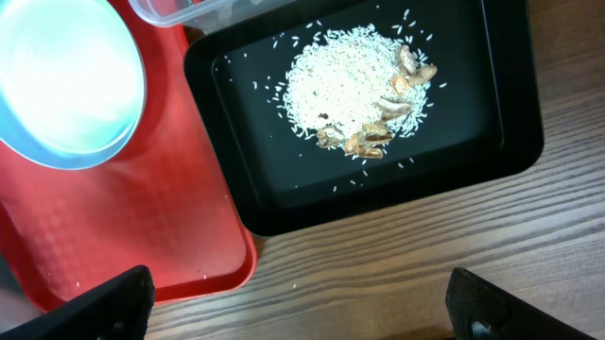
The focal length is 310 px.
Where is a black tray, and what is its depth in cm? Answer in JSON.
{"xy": [475, 144], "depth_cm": 28.8}
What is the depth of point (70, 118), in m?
0.318
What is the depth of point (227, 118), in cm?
30.1
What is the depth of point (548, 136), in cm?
28.2
